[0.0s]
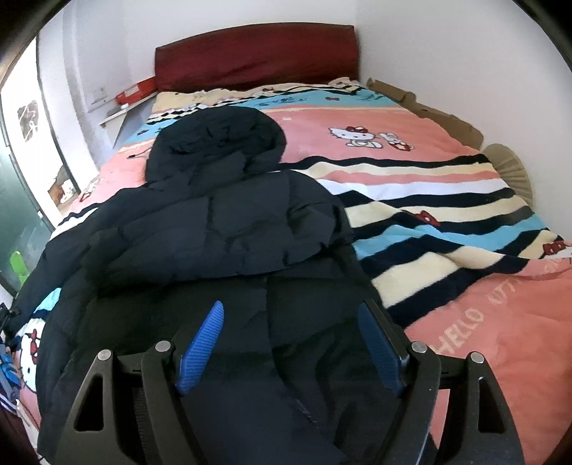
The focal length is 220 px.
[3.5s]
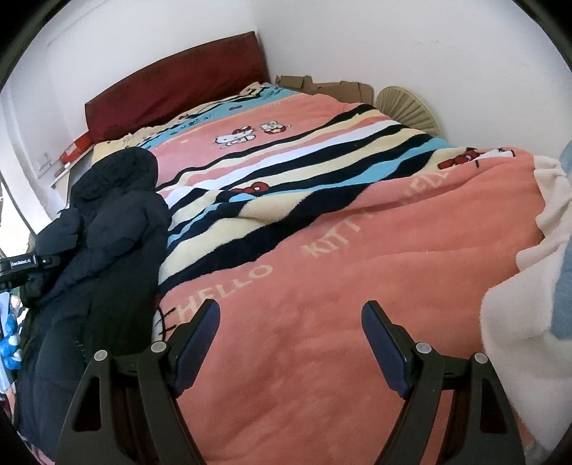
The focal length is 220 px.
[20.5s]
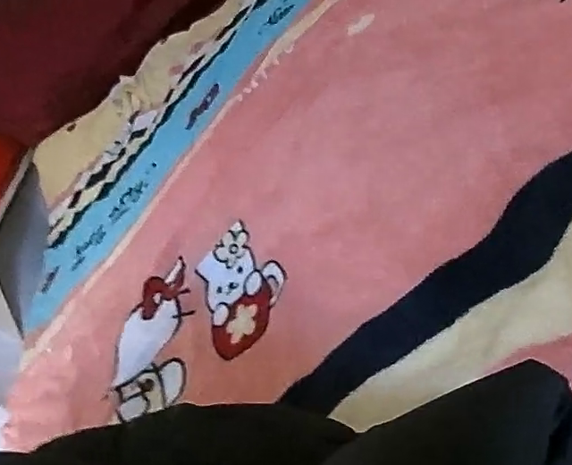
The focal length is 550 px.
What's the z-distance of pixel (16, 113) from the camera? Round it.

Pixel (16, 113) sits about 137 centimetres away.

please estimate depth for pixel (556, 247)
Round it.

About 23 centimetres.

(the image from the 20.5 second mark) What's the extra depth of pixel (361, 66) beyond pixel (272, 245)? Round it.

Roughly 7 centimetres farther from the camera.

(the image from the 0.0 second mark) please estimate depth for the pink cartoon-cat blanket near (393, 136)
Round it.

Its depth is about 64 centimetres.

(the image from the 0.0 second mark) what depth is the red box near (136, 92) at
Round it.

Estimated at 95 centimetres.

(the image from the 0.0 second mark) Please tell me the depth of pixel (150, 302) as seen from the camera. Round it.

It's roughly 22 centimetres from the lens.

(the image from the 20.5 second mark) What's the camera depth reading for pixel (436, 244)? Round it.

30 centimetres or so.

